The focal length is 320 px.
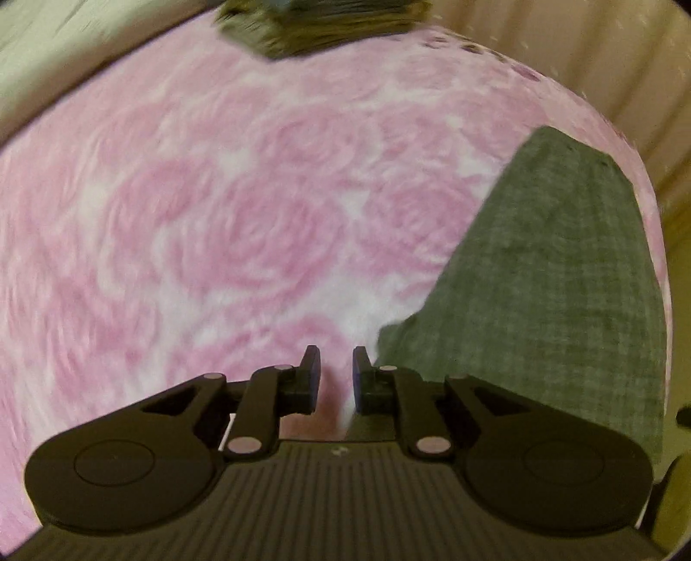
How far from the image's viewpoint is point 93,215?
0.740ft

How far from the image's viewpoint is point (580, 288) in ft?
0.69

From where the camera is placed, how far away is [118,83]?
1.091 ft

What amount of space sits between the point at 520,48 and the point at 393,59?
2.744 feet

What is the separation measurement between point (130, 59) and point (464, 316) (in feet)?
2.05

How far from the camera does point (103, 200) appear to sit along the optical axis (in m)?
0.23

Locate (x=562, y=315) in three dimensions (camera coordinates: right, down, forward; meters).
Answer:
(0.166, 0.030, 0.200)

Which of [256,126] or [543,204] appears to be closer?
[543,204]

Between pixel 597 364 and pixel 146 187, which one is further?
pixel 146 187

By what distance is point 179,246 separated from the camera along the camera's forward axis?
0.734 feet

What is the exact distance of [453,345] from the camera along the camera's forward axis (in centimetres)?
19.0

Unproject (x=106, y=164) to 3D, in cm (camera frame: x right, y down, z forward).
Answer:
(-24.4, -11.6, 25.5)

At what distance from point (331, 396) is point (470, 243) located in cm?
15.3

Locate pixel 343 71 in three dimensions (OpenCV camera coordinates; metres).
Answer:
(0.003, -0.266, 0.360)

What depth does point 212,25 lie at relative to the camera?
0.44m

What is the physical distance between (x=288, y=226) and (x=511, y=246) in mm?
177

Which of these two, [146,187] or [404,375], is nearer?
[404,375]

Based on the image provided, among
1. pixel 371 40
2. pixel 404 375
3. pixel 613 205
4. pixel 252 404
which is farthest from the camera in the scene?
pixel 371 40

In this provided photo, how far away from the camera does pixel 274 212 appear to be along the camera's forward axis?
0.25 metres

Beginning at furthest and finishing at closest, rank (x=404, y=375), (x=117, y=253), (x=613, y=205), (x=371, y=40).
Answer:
(x=371, y=40)
(x=613, y=205)
(x=117, y=253)
(x=404, y=375)

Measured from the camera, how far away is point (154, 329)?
0.629 ft

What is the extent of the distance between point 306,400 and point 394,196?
207 mm

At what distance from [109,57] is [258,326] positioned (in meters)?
0.61
